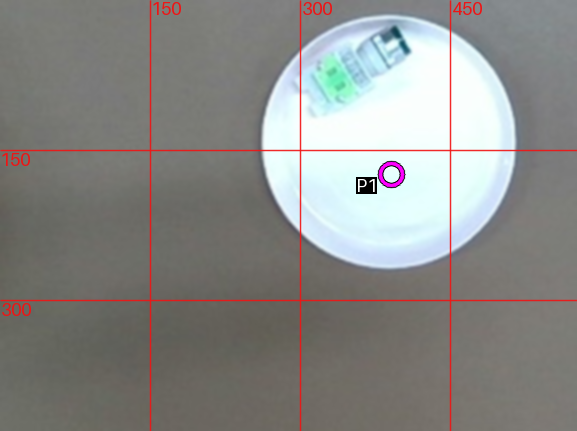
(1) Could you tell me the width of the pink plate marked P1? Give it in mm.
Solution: 186 mm
